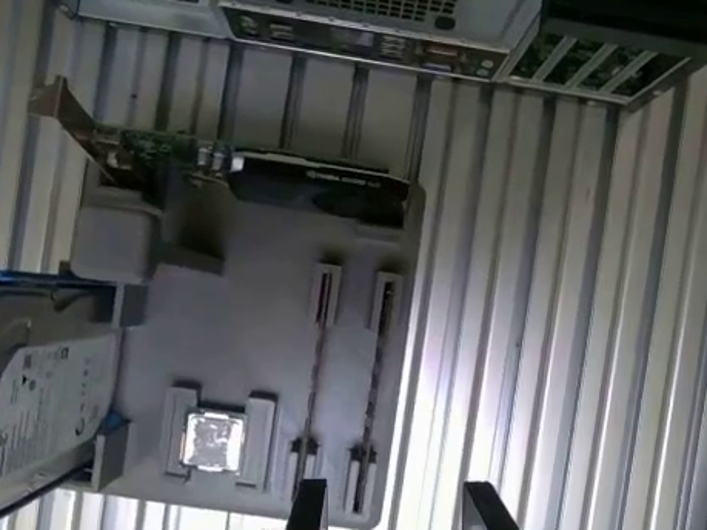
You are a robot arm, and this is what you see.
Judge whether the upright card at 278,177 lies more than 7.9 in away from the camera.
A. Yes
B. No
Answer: A.
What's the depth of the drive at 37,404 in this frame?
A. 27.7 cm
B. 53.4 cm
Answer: A.
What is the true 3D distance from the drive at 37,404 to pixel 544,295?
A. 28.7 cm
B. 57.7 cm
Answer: A.
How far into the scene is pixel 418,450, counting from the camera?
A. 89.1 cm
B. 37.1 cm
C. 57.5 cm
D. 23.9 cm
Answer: B.
